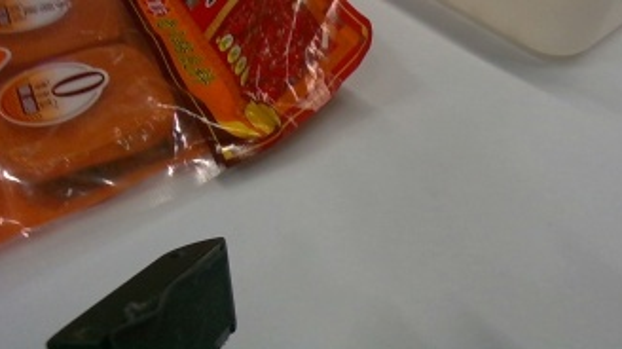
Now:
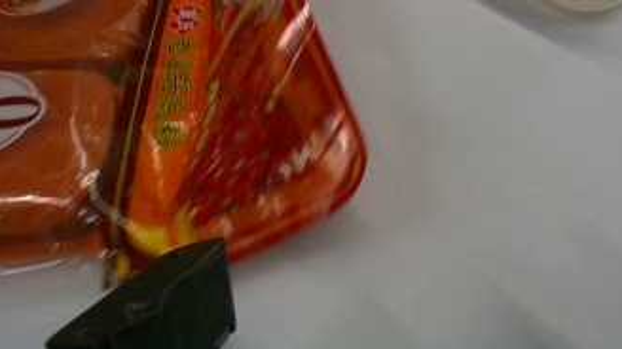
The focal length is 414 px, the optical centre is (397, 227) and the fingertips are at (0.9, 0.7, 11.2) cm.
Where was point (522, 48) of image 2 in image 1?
[498, 87]
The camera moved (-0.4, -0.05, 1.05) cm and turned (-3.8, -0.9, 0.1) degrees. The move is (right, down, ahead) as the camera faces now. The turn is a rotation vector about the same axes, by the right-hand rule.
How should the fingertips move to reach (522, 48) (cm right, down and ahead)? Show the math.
Match in image 1: (498, 87)
Lens distortion: small
With the camera's turn undone = (498, 87) rotated by (3.8, 0.9, -0.1) degrees = (507, 55)
Shift in x = 507 - 522 = -15 px
Pixels from centre = 507 - 397 = 110 px
Depth = (focal length · move right - pixels from centre · move ahead) / shift = (414 · (-0.4) - 110 · 1.05) / (-15) = (-165.6 - 115.5) / (-15) = -281.1 / (-15) = 18.7 cm
Right of the camera = (x - centre x) · depth / focal length = (522 - 397) · 18.7 / 414 = 5.6 cm
Down from the camera = (y - centre y) · depth / focal length = (48 - 227) · 18.7 / 414 = -8.1 cm
From the fingertips = (right, down, depth) - fingertips = (5.6, -8.1, 18.7) - (0.9, 0.7, 11.2) = (4.7, -8.8, 7.5) cm
Between the fingers? no
